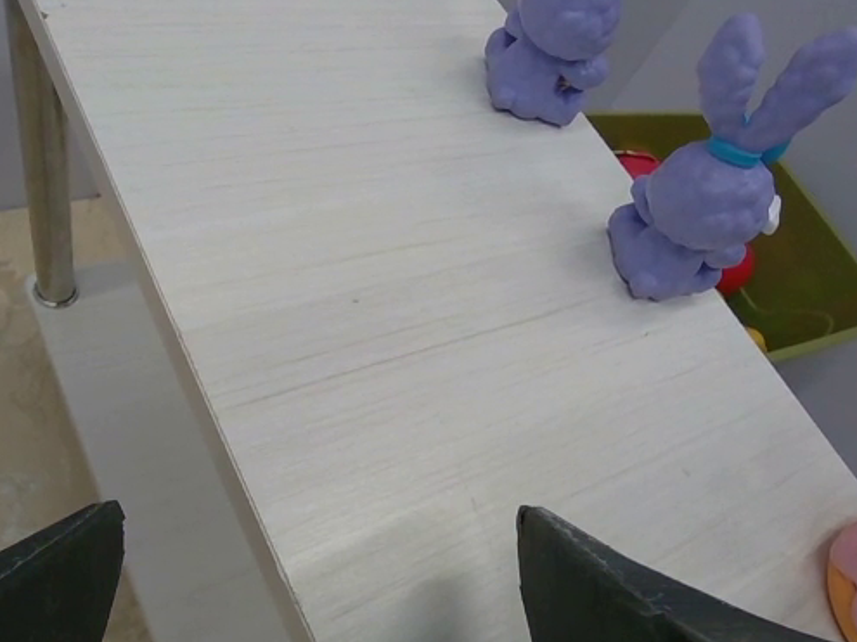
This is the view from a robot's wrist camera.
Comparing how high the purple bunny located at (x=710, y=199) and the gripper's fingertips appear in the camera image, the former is higher.
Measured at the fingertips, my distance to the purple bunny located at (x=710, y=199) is 0.150 m.
